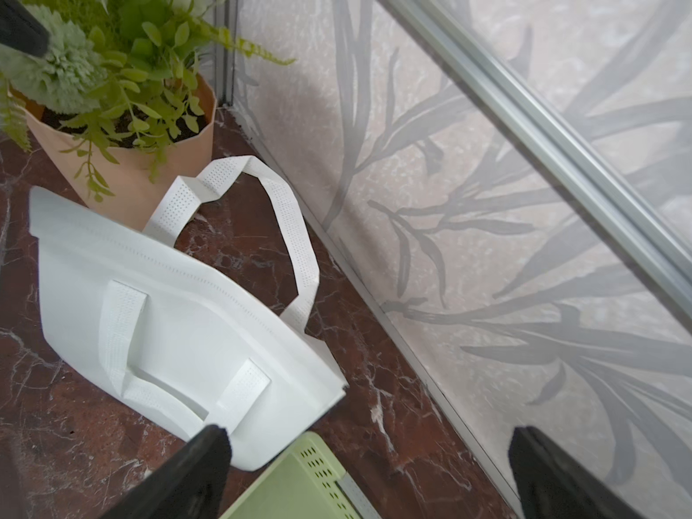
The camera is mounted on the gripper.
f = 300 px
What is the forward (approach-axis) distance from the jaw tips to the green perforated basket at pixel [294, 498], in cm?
15.4 centimetres
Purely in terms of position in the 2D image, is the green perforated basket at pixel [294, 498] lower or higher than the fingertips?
lower
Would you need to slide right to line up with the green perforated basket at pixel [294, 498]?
no
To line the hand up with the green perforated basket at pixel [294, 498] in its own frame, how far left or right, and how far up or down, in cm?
left: 9.7 centimetres and down: 32.7 centimetres
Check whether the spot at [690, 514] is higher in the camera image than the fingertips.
no
